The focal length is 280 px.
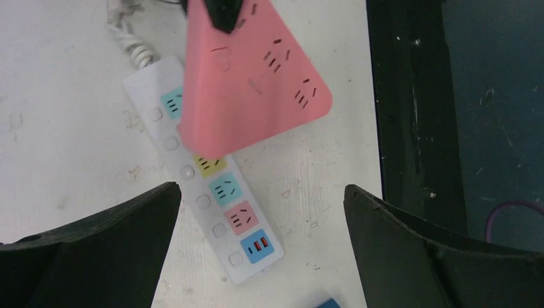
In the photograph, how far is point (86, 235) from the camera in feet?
0.25

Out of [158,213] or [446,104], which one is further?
[446,104]

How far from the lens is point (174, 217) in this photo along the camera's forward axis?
0.14 m

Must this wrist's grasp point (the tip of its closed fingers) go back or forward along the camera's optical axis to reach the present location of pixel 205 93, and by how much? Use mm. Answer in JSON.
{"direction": "forward", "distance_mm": 31}

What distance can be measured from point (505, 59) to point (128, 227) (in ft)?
1.96

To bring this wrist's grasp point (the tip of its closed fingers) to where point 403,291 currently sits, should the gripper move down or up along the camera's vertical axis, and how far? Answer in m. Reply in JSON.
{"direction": "down", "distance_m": 0.023}

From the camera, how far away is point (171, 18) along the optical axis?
386mm

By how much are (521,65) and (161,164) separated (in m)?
0.60

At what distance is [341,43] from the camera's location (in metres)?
0.42

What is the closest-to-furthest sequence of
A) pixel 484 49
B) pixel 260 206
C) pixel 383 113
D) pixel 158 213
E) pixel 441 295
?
pixel 441 295, pixel 158 213, pixel 260 206, pixel 383 113, pixel 484 49

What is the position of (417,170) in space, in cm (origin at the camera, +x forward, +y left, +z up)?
(42.3, -22.6, -2.0)

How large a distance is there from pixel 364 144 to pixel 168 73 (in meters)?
0.29

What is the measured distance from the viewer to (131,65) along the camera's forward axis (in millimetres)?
373

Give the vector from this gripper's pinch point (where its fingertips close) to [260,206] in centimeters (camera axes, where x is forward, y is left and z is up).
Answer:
(23.9, 0.8, -5.1)

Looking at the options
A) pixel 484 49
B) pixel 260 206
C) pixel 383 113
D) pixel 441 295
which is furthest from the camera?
pixel 484 49

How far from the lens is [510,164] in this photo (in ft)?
1.47

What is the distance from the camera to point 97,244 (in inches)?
3.13

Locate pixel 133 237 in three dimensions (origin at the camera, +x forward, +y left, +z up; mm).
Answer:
(99, 49, -29)

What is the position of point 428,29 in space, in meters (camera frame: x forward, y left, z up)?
(0.440, -0.253, 0.205)

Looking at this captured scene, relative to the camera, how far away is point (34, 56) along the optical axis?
0.36 m

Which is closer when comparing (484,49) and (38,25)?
(38,25)

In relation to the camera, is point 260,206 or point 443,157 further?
point 443,157

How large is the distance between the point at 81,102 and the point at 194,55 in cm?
27.0

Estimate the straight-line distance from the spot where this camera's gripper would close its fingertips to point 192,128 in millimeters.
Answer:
71

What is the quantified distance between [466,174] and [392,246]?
0.44 meters

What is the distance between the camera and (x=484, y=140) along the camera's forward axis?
1.451 ft

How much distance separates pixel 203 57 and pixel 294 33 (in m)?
0.28
